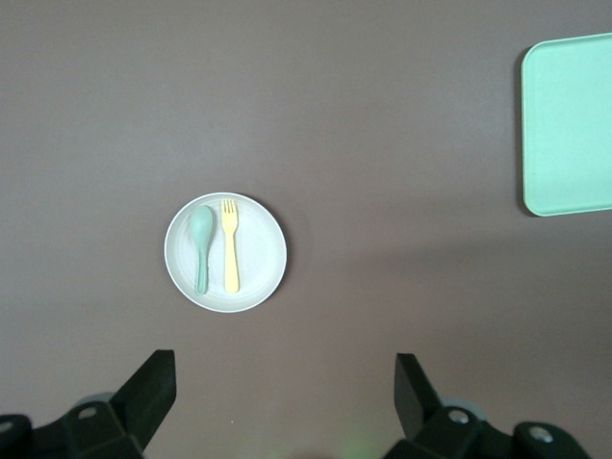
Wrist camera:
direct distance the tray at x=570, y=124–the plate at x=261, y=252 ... 0.530 meters
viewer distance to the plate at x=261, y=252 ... 0.623 meters
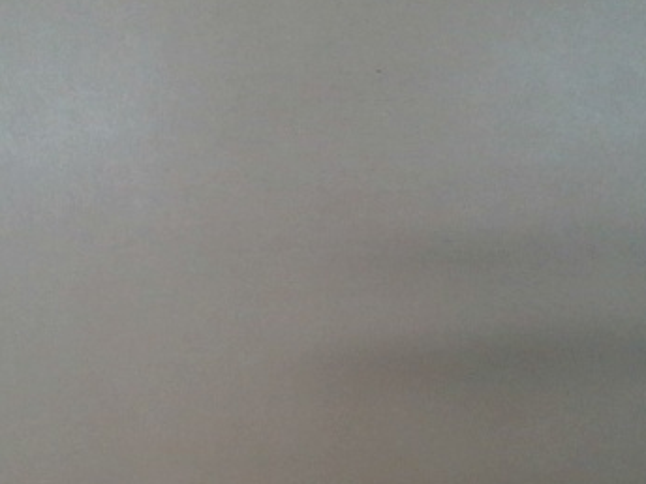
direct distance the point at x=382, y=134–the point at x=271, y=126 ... 0.090 meters
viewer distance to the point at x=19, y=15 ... 0.571 meters
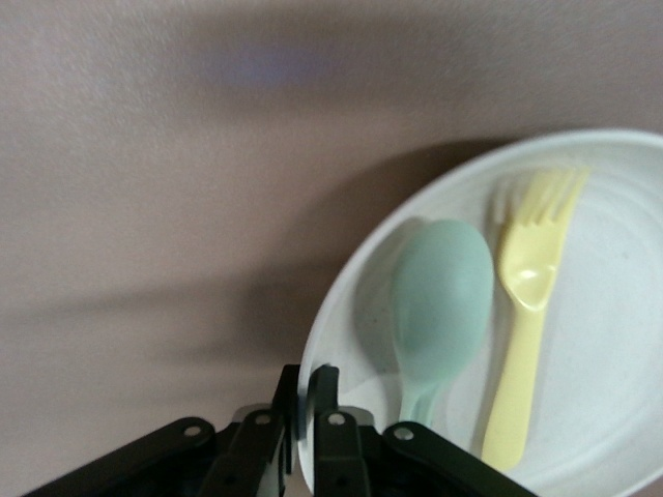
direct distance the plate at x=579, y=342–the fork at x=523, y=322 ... 0.038 meters
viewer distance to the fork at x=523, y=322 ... 0.165 meters
